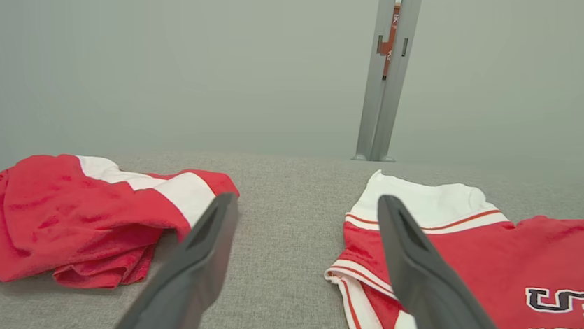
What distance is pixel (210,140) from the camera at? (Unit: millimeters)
793 mm.
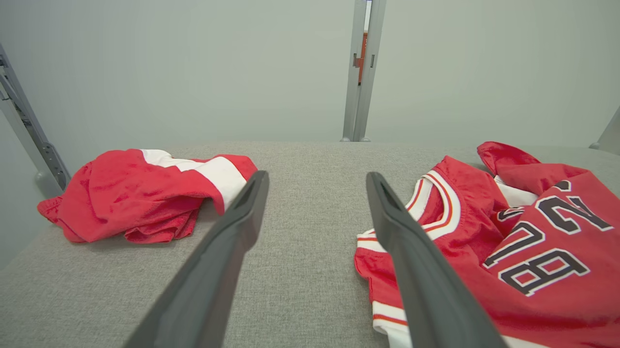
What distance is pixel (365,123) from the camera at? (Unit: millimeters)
778 mm.
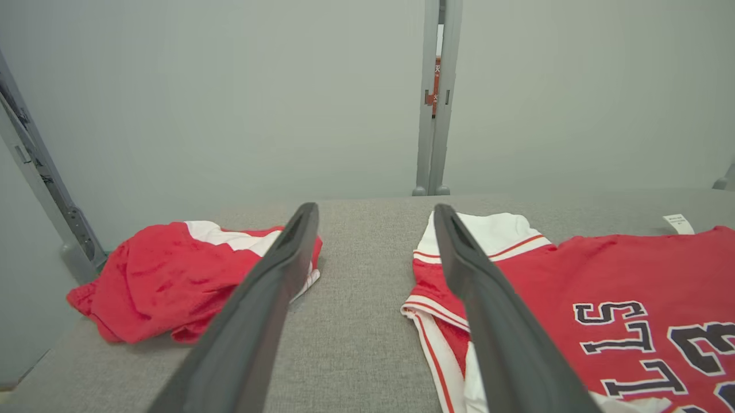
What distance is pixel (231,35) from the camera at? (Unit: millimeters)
611 mm.
